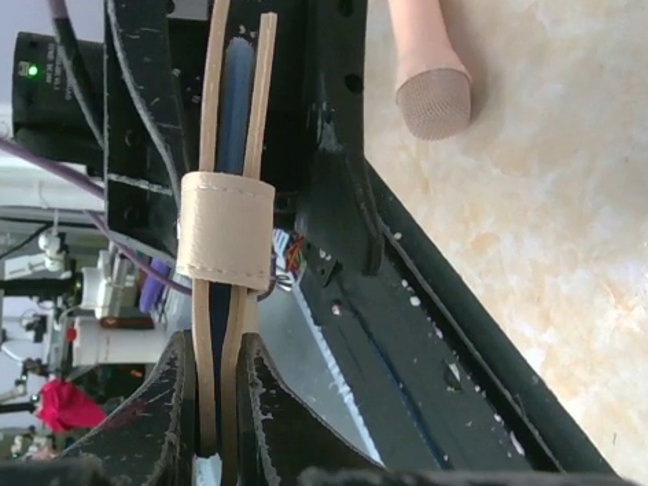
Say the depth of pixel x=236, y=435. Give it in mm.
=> 82 mm
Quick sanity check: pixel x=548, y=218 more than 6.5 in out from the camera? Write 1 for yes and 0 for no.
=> 1
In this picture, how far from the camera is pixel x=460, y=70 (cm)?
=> 39.4 cm
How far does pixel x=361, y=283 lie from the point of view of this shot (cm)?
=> 51.0 cm
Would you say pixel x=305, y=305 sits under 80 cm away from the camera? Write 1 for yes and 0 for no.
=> 1
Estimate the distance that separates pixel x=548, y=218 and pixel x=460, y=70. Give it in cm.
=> 11.1 cm
